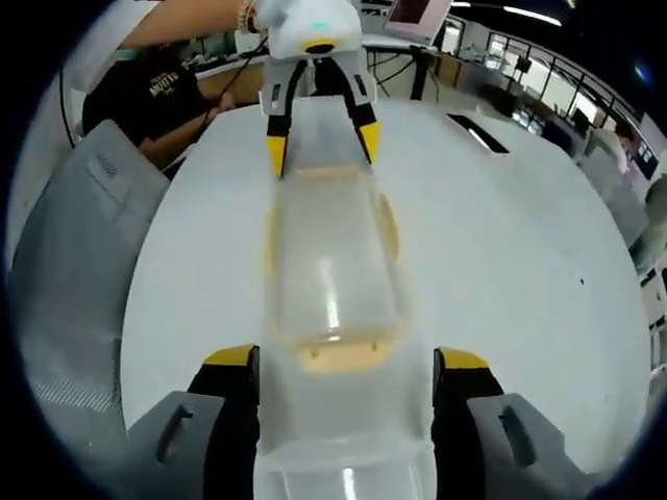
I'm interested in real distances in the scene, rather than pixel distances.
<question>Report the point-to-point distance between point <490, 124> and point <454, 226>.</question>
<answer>449 mm.</answer>
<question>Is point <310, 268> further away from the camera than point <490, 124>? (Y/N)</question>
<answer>N.</answer>
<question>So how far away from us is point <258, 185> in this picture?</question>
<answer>234 mm.</answer>
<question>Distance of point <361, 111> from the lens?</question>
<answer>184 mm.</answer>
